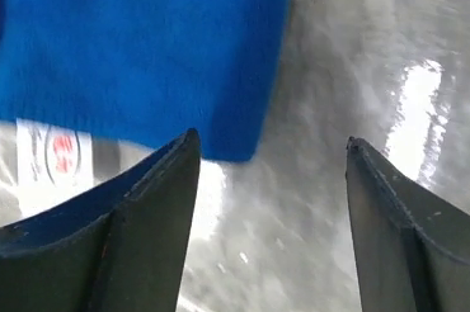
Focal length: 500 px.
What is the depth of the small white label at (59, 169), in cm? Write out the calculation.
Real span ≈ 2.8 cm
Endpoints: (18, 169), (92, 170)
Span in the image = √((92 - 18)² + (170 - 169)²) = 74 px
Depth = focal length · real span / span in the image = 500 · 2.8 / 74 = 18.9 cm
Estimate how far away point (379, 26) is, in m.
0.19
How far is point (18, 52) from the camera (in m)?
0.18
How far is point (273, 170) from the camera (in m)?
0.20
